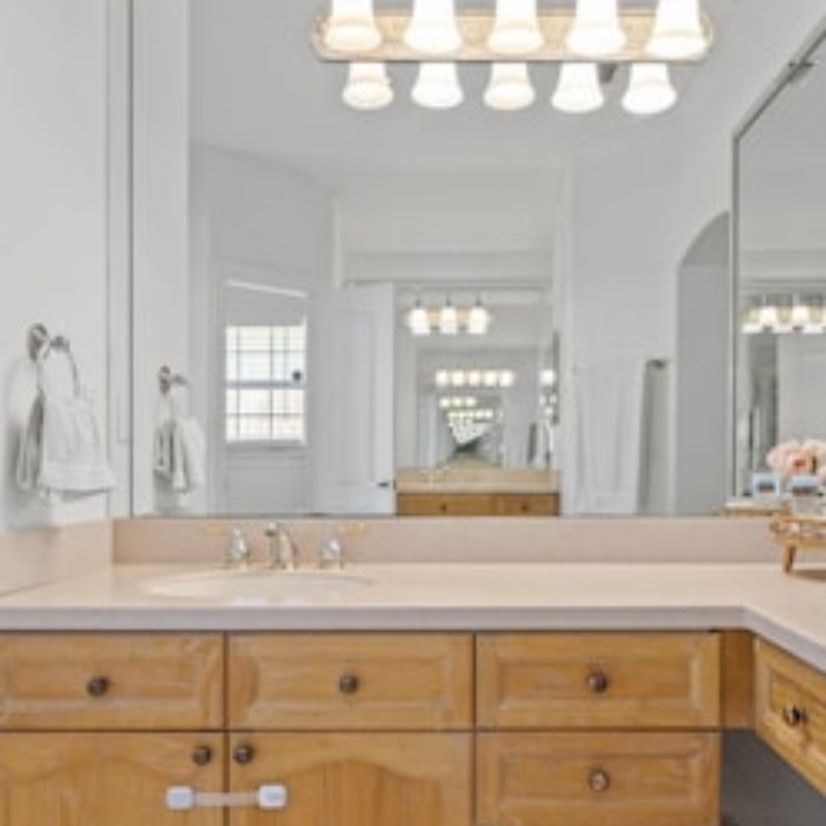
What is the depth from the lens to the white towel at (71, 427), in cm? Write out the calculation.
Edge pixels: (48, 335), (84, 498)
Real size across the view: about 29.9 cm
Size in the image = sqrt((84 - 48)^2 + (498 - 335)^2) = 167 px
Focal length: about 1030 px
Depth = focal length * real size / size in the image = 1030 * 29.9 / 167 = 184.4 cm
